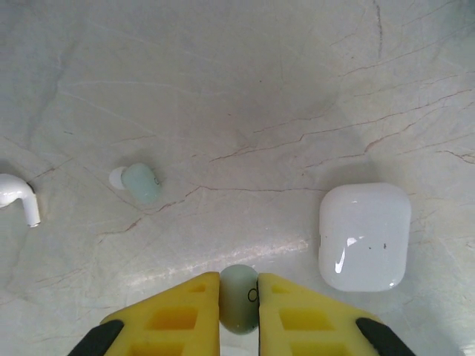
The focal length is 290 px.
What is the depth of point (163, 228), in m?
0.17
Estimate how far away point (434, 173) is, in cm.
15.6
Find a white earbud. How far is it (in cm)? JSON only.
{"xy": [18, 196], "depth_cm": 15.6}
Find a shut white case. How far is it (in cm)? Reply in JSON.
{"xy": [364, 236], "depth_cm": 14.4}
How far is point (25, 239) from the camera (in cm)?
17.2
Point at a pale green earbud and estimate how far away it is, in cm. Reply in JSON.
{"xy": [239, 300], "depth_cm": 8.7}
